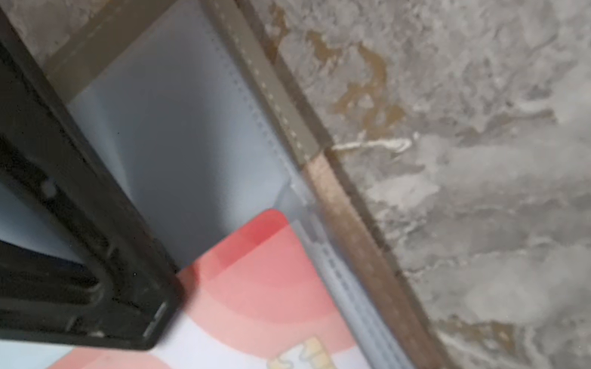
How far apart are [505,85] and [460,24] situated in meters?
0.01

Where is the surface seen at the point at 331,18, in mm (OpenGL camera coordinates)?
(6, 31, -112)

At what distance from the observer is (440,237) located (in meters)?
0.10

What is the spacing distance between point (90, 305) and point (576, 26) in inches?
3.77

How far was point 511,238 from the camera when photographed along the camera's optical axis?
0.09 m

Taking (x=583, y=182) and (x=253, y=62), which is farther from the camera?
(x=253, y=62)

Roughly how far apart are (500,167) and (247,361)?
0.06 m

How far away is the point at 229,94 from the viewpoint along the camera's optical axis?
0.364 feet

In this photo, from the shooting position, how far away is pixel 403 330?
0.09 m

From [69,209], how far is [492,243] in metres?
0.07

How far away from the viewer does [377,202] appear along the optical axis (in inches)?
3.99

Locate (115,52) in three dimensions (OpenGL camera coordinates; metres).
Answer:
(-0.043, 0.029, -0.120)

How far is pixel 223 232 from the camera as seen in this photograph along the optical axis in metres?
0.10

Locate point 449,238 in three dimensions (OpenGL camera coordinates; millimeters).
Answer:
(27, -10, -96)

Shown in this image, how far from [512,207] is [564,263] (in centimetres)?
1.2

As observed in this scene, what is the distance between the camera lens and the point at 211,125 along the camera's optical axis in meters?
0.11

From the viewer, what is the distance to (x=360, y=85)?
10.7 cm

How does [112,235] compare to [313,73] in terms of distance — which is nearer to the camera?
[112,235]

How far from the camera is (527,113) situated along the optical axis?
96 millimetres
